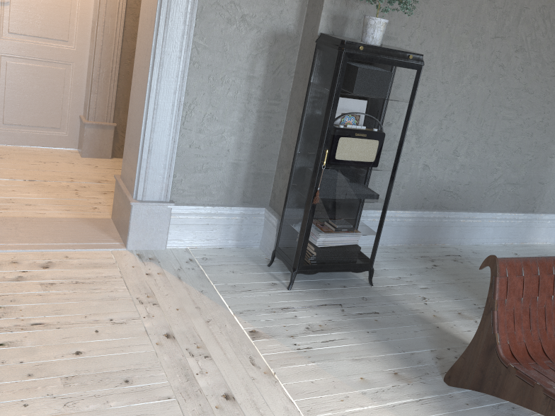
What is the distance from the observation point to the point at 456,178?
4.78 metres

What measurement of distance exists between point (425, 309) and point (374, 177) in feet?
2.86

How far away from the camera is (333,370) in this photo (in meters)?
2.99

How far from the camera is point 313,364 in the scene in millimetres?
3007

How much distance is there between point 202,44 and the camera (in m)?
3.59

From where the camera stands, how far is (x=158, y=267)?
3.69 m

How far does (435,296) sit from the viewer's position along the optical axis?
398 cm

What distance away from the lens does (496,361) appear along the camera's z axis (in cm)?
275

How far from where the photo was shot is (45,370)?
2.64m

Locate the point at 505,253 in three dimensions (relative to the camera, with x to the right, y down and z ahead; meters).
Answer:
(1.87, 0.38, 5.02)

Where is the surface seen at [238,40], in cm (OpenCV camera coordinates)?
(-23, -98, 367)

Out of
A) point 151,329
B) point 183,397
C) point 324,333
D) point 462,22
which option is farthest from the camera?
point 462,22

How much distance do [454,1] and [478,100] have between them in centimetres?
79

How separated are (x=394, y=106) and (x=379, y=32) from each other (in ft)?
1.38

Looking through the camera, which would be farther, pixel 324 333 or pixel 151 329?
pixel 324 333

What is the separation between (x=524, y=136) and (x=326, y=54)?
7.57 feet

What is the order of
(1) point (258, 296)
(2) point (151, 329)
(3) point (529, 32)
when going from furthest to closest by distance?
(3) point (529, 32)
(1) point (258, 296)
(2) point (151, 329)

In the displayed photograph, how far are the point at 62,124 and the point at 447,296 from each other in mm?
3462

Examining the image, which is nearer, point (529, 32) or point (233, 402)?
point (233, 402)

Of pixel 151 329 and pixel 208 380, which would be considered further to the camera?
pixel 151 329

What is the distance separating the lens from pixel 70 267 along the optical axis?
138 inches

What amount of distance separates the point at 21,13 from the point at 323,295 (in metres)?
3.26

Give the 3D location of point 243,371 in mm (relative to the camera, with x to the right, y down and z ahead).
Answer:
(-149, 736, 2860)
